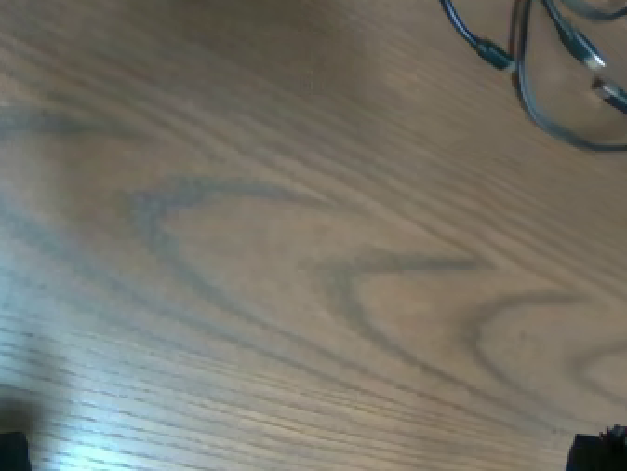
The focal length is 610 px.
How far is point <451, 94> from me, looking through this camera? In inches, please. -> 14.0
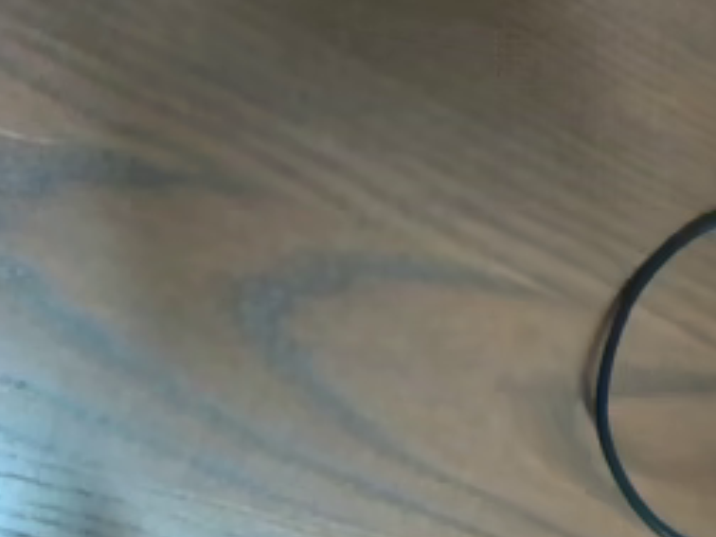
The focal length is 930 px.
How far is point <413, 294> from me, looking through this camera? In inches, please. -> 12.3
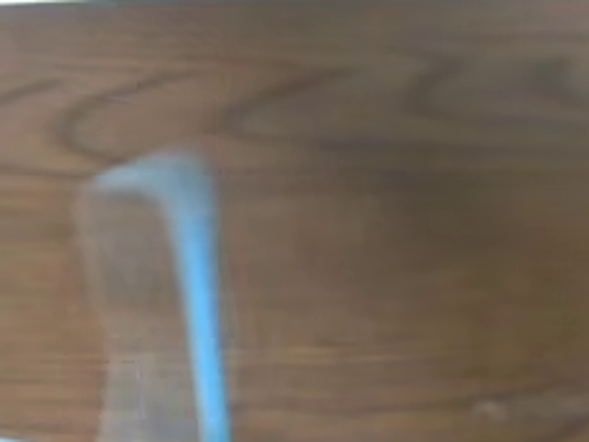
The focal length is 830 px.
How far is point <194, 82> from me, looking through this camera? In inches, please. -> 22.8
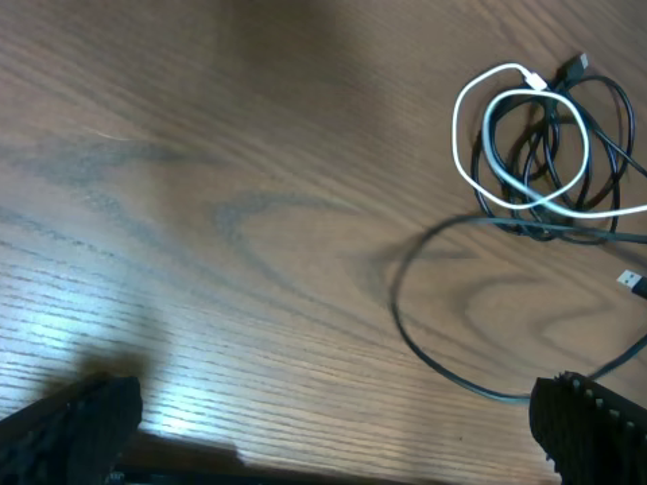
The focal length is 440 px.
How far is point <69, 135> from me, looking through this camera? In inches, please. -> 10.2
